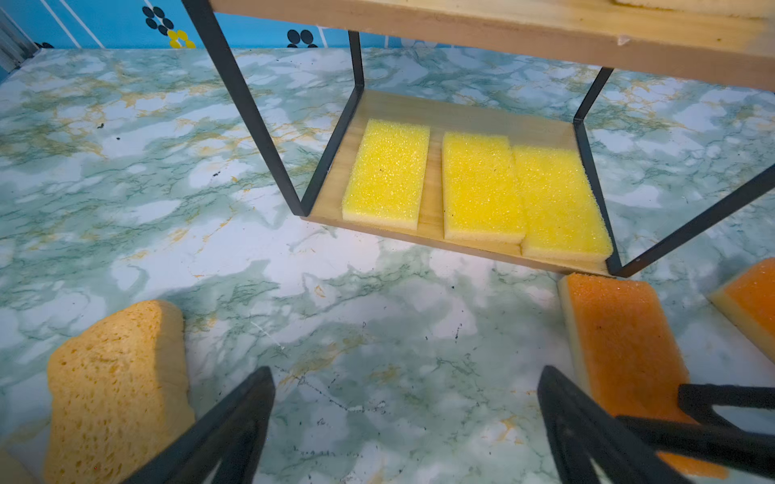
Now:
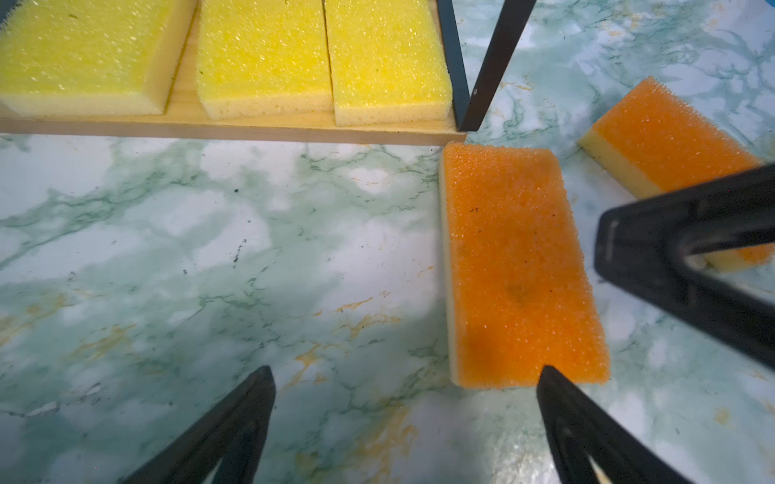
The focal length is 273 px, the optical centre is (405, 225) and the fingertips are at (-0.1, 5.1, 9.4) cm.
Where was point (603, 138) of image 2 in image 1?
[734, 302]
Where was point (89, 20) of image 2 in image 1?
[390, 174]
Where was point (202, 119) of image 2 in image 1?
[437, 236]
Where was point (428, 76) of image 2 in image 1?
[594, 236]
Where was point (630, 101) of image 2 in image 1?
[759, 275]
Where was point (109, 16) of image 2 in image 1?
[400, 172]
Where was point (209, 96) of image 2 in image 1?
[453, 228]
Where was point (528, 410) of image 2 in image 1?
out of view
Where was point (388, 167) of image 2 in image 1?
[553, 290]
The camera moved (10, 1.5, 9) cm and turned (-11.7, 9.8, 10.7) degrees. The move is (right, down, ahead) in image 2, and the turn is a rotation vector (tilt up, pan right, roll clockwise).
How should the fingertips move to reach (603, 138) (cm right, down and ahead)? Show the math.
Same point in image 1: (734, 302)
Lens distortion: small, but non-square pixels can throw off triangulation
Depth by eye ≈ 17.8 cm
Right of the camera ≈ 12.9 cm
Down from the camera ≈ -5.2 cm
From the fingertips = (right, down, depth) - fingertips = (12.9, -5.2, 17.8) - (-0.1, 5.1, 9.4) = (13.0, -10.3, 8.4) cm
If I closed now, would that point be between the fingertips? no
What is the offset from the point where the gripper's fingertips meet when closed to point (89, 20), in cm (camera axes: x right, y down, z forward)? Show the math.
Same point in image 1: (390, 174)
Lens distortion: small
Corrected for the turn = (390, 174) rotated by (11.7, -9.8, -10.7) degrees = (324, 120)
Parallax in x = 324 - 89 = 235 px
Pixels from centre = 324 - 405 = -81 px
Depth = (focal length × move right - pixels from centre × move ahead) / parallax = (273 × 10 - (-81) × 9) / 235 = (2730 - (-729)) / 235 = 3459 / 235 = 14.7 cm
Right of the camera ≈ -17.1 cm
Down from the camera ≈ -10.2 cm
From the fingertips = (right, down, depth) - fingertips = (-17.1, -10.2, 14.7) - (-0.1, 5.1, 9.4) = (-17.0, -15.3, 5.3) cm
If I closed now, would that point be between the fingertips? no
